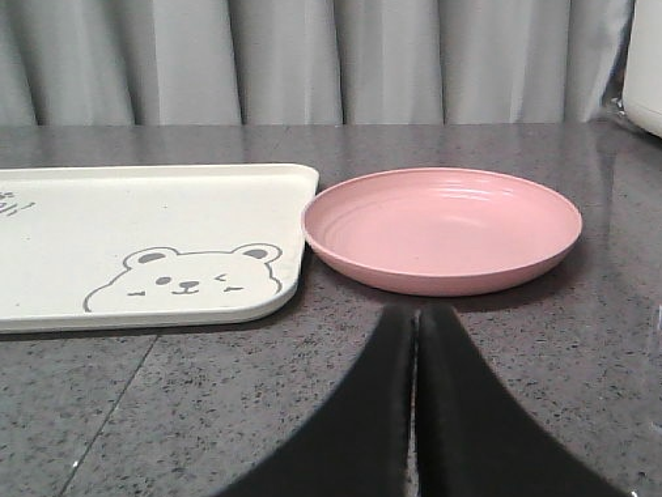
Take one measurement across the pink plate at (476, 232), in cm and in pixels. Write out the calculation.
Physical span: about 18.7 cm
Opposite edges: (305, 232), (580, 232)
Span in the image = 580 - 305 = 275 px
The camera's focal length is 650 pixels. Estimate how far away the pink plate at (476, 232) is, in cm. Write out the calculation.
Distance from the camera = focal length * physical span / span in the image = 650 * 18.7 / 275 = 44.2 cm
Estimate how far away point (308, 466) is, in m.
0.068
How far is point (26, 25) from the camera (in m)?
0.789
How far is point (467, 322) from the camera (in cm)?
37.8
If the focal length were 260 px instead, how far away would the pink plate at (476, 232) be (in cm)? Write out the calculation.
Distance from the camera = focal length * physical span / span in the image = 260 * 18.7 / 275 = 17.7 cm
